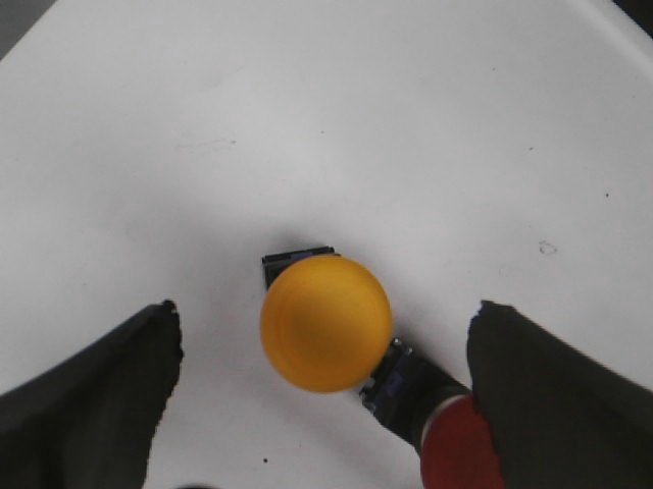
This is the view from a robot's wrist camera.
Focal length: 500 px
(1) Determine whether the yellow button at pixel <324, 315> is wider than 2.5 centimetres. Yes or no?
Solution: yes
